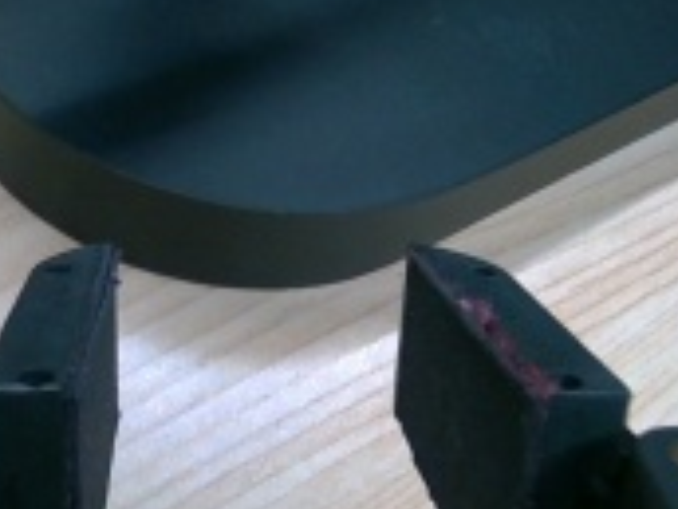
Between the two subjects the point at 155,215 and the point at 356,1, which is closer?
the point at 155,215

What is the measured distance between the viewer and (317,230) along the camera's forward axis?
6.80 inches

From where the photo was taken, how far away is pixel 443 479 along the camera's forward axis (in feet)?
0.31

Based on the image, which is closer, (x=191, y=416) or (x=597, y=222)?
(x=191, y=416)

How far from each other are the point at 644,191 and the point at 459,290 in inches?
6.34

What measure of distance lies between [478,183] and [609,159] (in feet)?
0.23

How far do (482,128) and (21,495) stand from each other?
183 millimetres

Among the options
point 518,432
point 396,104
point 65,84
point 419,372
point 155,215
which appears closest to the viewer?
point 518,432

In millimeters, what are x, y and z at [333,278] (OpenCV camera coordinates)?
(-2, 5, 193)

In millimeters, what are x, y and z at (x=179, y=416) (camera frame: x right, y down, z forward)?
(-32, 32, 169)

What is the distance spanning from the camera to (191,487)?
162 mm

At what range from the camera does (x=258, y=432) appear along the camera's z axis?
17.2 centimetres

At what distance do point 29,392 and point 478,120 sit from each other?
0.18 metres

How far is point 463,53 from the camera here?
0.25 metres

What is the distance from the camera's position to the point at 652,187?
24.1 centimetres

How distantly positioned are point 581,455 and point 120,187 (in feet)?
0.36

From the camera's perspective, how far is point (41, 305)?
0.276 ft

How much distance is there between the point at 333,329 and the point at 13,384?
0.12m

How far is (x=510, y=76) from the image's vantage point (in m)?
0.25

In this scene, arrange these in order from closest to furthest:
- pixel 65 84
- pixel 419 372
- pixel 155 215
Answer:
pixel 419 372 → pixel 155 215 → pixel 65 84

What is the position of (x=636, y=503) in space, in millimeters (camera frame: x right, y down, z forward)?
(23, 20, 73)

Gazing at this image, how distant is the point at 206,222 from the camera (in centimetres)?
16.6

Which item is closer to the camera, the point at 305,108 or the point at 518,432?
the point at 518,432
